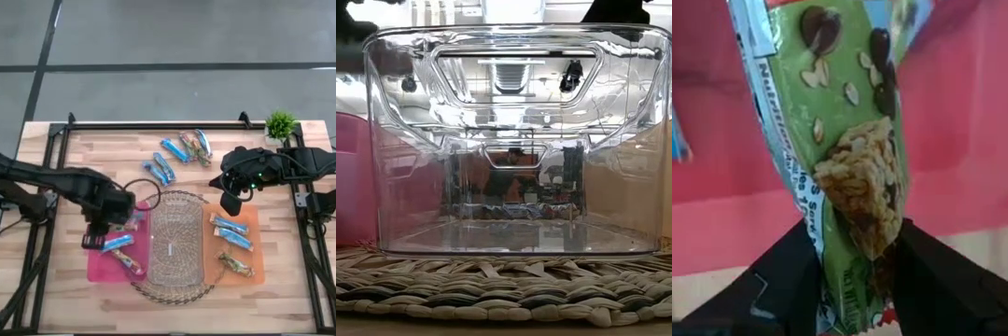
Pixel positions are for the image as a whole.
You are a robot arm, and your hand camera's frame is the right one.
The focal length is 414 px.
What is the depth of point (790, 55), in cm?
7.4
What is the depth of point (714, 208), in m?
0.267
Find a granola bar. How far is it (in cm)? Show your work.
Location: (833, 121)
Edge pixels: (767, 138), (897, 112)
Span in the image = √((897 − 767)² + (138 − 112)²) = 133 px
Physical span ≈ 2.6 cm
Depth = focal length × physical span / span in the image = 414 × 2.6 / 133 = 8.1 cm
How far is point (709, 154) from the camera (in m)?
0.259
